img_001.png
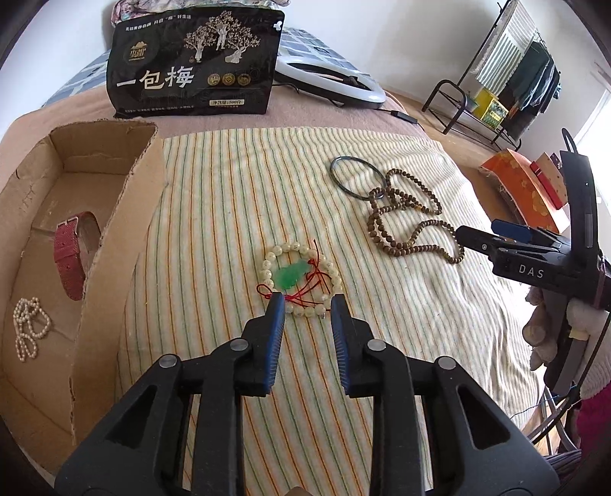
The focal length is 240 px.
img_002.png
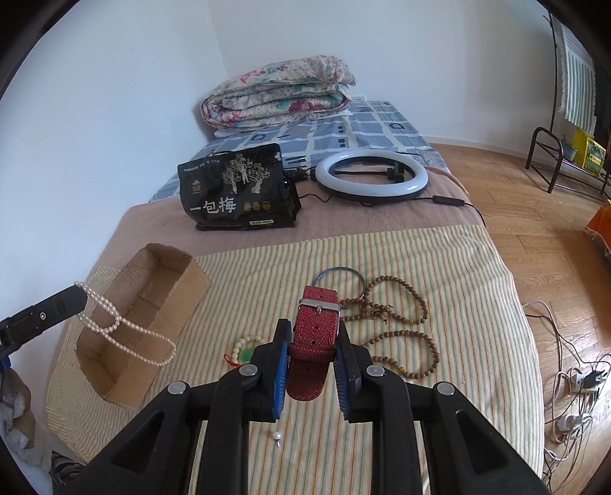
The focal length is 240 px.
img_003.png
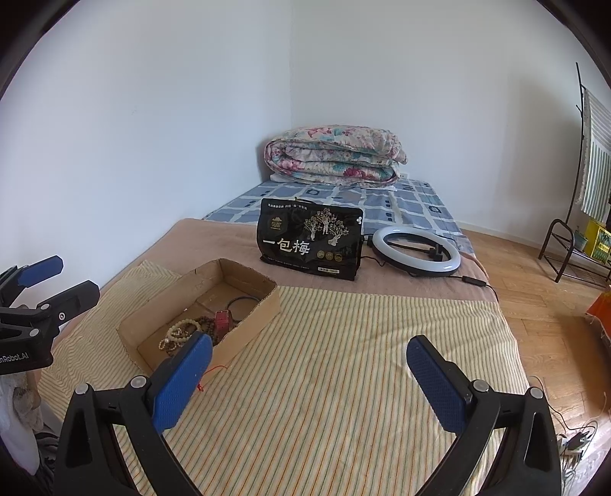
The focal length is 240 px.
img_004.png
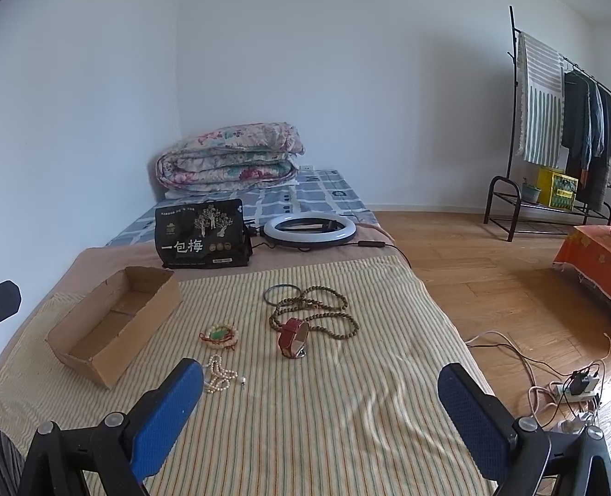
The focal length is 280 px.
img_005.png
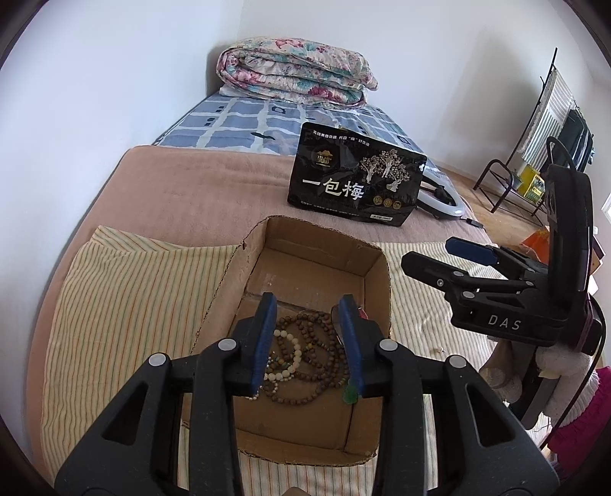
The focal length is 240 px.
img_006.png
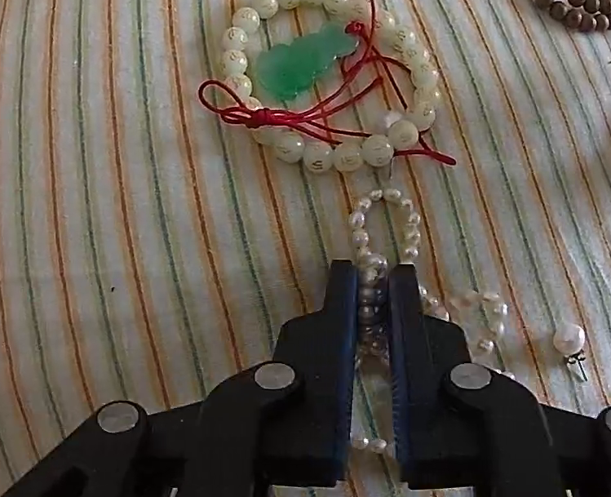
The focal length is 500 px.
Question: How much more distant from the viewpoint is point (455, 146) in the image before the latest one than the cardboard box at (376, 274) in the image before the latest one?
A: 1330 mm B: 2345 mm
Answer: A

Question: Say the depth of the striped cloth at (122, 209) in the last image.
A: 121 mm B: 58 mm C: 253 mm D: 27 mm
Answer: A

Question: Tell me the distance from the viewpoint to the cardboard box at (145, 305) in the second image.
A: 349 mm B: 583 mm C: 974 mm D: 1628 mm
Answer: A

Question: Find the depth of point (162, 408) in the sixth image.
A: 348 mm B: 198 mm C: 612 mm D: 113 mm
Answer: D

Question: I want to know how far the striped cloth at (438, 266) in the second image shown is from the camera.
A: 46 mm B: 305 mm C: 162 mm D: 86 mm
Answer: B

